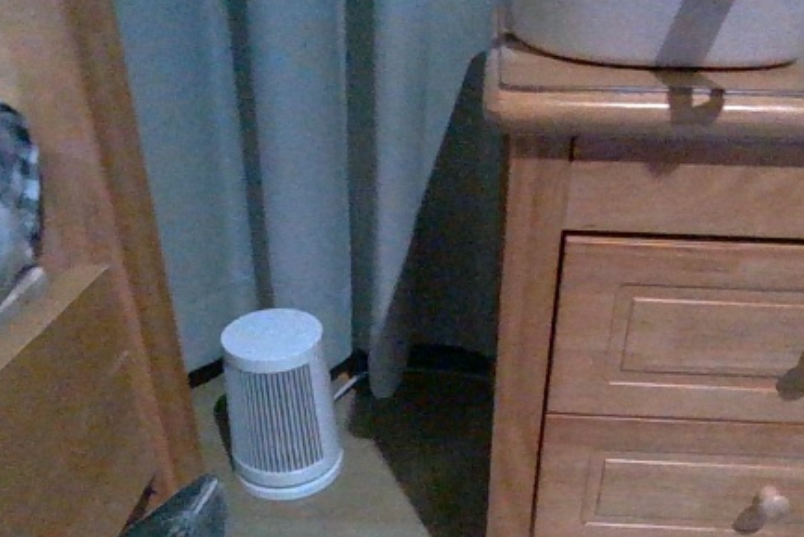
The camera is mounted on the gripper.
> tool tip to the dustpan located at (643, 12), in tool frame
Measure in mm. Answer in a sentence.
Head 107 mm to the right, 24 mm up and 416 mm forward.
